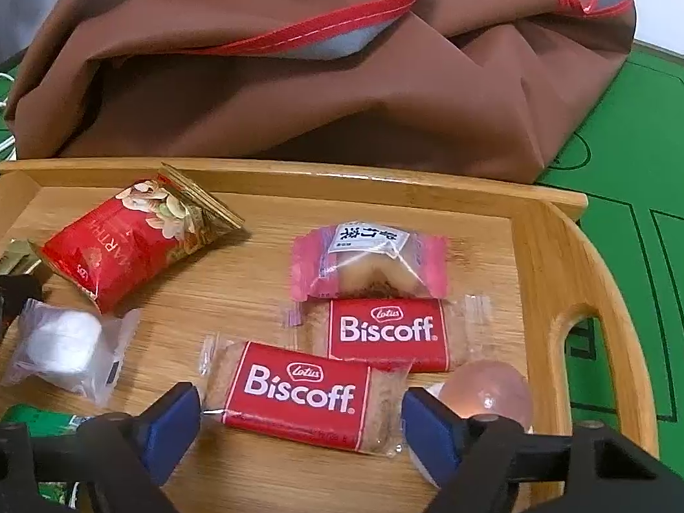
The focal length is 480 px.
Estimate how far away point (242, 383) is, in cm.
16.8
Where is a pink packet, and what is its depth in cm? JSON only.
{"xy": [349, 258], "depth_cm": 19.5}
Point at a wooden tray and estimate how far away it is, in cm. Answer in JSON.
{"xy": [519, 247], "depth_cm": 22.1}
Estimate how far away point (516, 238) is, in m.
0.23
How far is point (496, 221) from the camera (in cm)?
23.6
